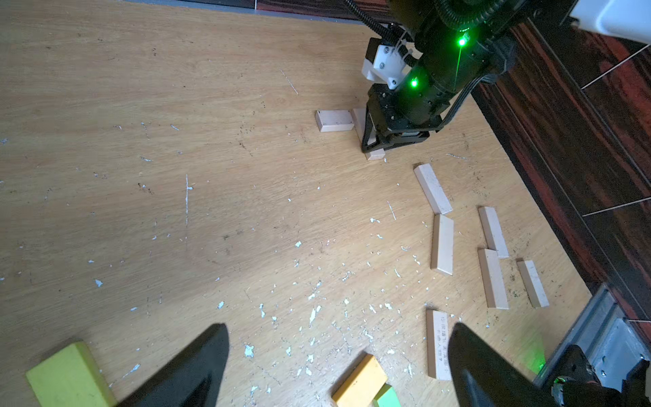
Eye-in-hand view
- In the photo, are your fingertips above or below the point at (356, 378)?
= above
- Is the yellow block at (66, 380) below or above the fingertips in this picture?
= below
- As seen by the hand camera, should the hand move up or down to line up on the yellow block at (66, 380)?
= down
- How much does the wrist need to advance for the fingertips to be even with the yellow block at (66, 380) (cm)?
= 3.8
